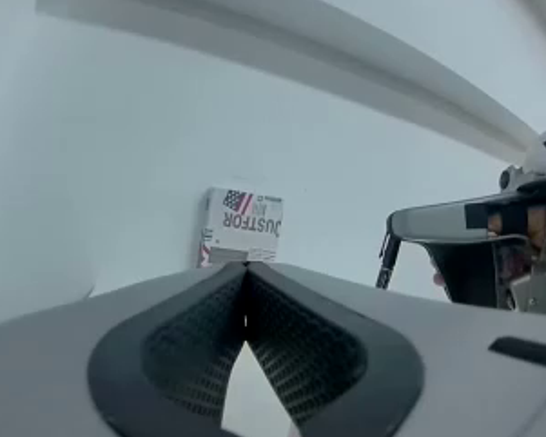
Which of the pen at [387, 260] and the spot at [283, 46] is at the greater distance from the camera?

spot at [283, 46]

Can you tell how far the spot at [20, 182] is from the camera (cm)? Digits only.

43.4

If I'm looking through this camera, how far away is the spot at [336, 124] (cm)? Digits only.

74.7

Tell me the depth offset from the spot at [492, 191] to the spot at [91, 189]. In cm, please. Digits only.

-67.9

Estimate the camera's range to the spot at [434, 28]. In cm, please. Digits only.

71.9

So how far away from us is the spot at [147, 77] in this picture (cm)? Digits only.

51.7

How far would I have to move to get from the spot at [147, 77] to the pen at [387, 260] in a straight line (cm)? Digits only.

58.2

